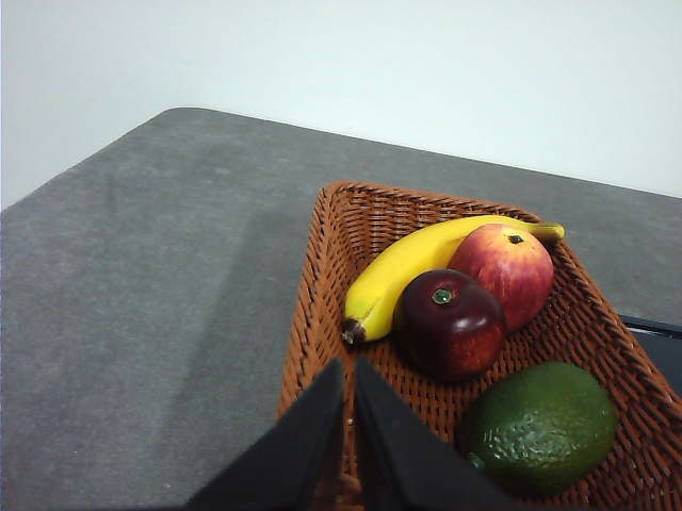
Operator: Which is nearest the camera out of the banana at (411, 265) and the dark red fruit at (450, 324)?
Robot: the dark red fruit
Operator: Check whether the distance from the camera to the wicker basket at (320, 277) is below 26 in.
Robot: yes
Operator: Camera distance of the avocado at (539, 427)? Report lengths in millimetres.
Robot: 220 mm
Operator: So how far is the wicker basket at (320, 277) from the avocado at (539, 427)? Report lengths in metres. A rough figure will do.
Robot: 0.14 m
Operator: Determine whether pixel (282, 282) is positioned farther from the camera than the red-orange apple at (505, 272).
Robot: yes
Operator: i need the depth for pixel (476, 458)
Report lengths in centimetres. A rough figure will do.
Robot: 22 cm
